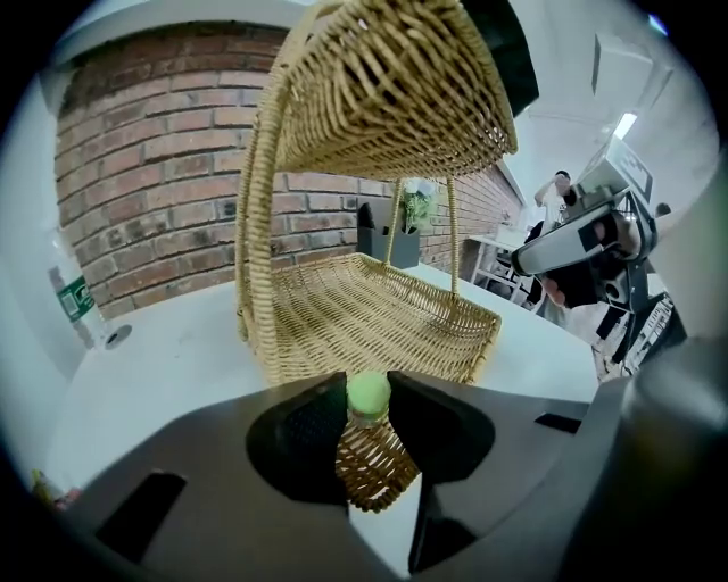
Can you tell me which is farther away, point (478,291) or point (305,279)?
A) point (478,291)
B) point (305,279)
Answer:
A)
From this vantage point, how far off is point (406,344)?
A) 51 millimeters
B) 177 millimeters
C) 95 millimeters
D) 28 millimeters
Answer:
B)
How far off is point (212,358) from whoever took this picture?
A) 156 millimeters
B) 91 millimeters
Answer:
A)
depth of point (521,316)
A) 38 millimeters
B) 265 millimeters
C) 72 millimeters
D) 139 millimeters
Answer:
B)
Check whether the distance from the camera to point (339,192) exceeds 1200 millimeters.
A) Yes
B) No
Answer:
B)
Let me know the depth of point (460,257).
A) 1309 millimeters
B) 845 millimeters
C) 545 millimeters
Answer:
A)
